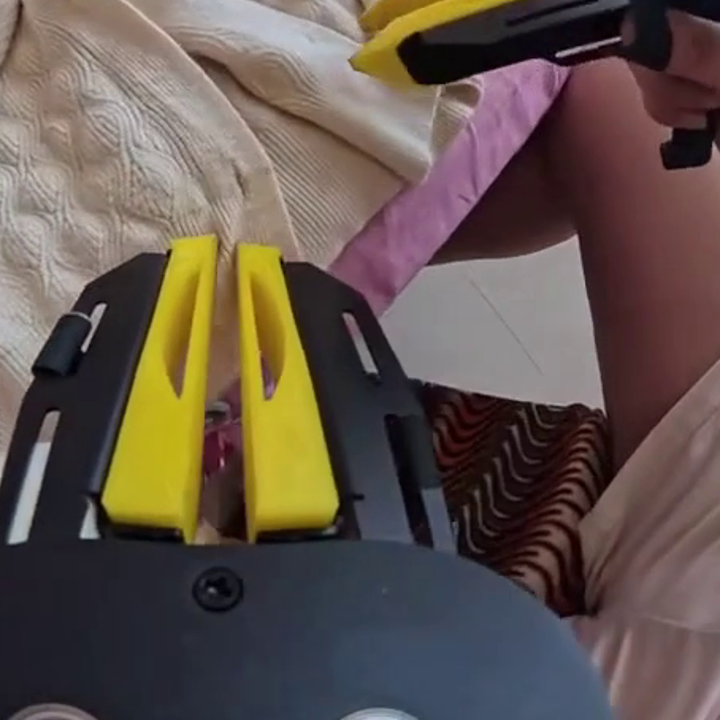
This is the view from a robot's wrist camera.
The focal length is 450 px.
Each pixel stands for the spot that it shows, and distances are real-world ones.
| distance between the spot at <249, 205> and the spot at <141, 43> | 8.2 cm. |
| distance between the spot at <19, 384> and the spot at <516, 427> | 29.7 cm. |
| distance between the spot at <348, 620> and the spot at <251, 643> | 1.2 cm. |
